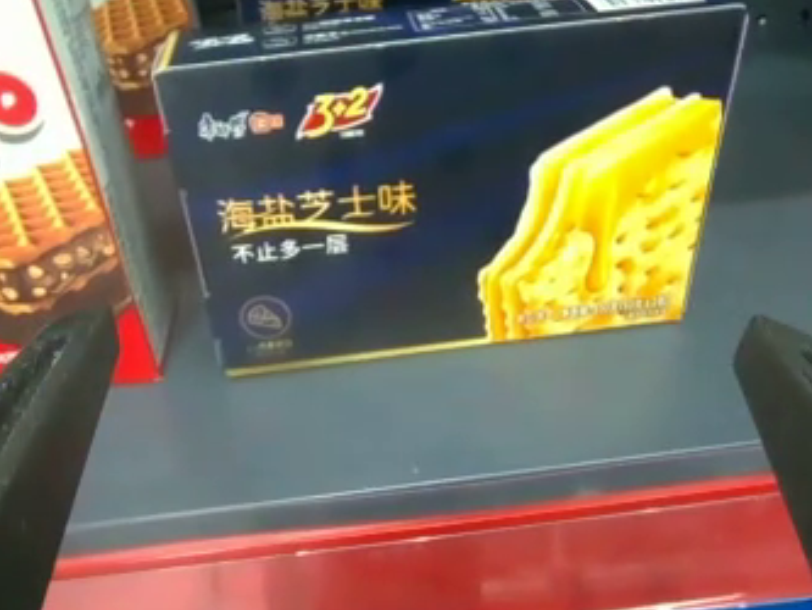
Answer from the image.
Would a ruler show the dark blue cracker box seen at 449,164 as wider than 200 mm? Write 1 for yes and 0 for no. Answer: 0
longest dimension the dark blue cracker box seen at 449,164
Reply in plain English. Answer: Taking its longest dimension, the dark blue cracker box seen at 449,164 measures about 149 mm.
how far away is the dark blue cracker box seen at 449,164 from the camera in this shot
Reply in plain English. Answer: Relative to the camera, the dark blue cracker box seen at 449,164 sits at a depth of 217 mm.
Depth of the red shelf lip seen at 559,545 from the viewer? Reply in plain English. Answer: The camera is separated from the red shelf lip seen at 559,545 by 214 mm.
